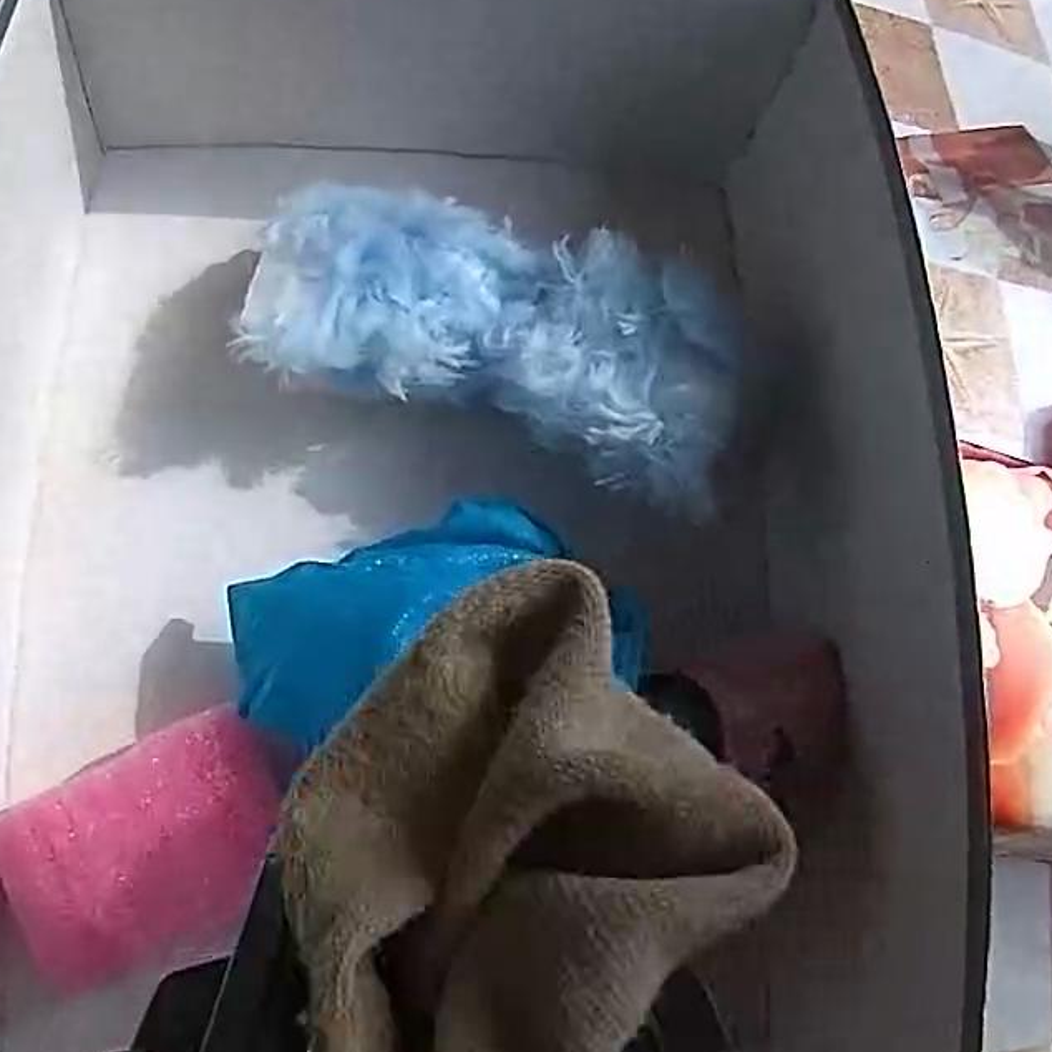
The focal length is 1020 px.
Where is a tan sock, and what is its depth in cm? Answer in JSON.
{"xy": [520, 910], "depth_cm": 8.7}
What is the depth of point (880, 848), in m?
0.196
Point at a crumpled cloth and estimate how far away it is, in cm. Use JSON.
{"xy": [350, 628], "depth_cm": 20.9}
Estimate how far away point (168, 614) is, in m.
0.255
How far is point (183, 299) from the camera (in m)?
0.274
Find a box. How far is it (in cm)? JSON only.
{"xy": [453, 14], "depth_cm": 23.3}
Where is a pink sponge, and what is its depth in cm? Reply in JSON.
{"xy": [126, 860], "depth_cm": 21.8}
